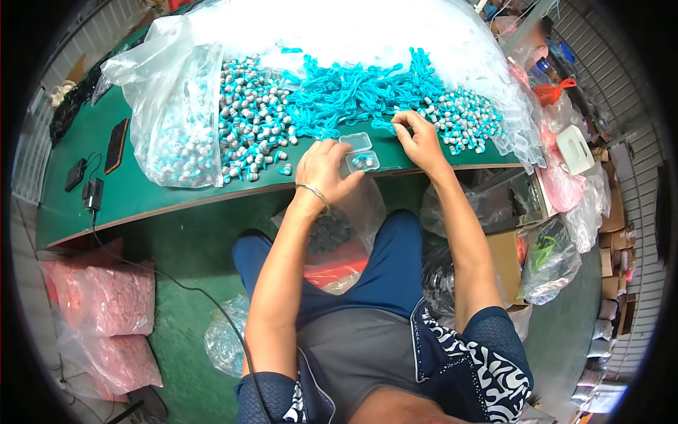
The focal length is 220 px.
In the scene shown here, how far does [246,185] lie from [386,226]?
0.390m

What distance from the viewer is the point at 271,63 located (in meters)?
0.364

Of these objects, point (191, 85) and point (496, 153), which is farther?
point (496, 153)

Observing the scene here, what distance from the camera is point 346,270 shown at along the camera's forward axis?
574 millimetres

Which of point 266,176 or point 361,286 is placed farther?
point 361,286

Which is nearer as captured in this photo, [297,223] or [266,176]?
[297,223]

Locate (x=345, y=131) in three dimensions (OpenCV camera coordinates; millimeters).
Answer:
(5, -156, 379)

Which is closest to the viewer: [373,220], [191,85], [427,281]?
[191,85]

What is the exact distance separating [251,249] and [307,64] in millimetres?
443

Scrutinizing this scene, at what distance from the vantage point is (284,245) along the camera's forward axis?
0.300m

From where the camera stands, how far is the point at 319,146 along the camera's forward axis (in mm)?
334

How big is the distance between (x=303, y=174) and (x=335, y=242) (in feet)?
2.166

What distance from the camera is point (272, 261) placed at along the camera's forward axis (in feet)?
0.966

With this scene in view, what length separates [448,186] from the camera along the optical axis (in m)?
0.331

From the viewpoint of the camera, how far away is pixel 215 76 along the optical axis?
25.2cm

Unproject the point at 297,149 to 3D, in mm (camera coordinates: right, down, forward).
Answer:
(-80, -117, 366)

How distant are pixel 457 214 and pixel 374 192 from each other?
0.319m

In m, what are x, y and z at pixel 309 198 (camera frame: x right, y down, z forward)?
(-0.048, -0.025, 0.311)

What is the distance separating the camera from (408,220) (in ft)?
1.957

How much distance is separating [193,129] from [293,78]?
0.699 feet

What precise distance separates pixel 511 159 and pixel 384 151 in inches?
15.67

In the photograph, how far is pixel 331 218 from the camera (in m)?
0.990

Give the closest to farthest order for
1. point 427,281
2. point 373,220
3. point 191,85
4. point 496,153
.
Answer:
point 191,85
point 496,153
point 373,220
point 427,281
